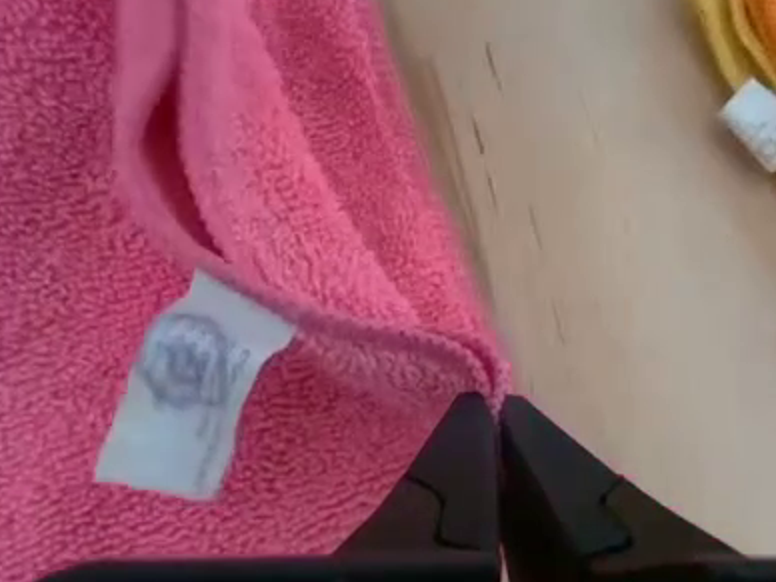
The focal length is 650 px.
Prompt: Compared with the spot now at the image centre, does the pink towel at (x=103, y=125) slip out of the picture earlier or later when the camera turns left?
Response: later

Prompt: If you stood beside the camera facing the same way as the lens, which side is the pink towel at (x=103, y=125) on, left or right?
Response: left

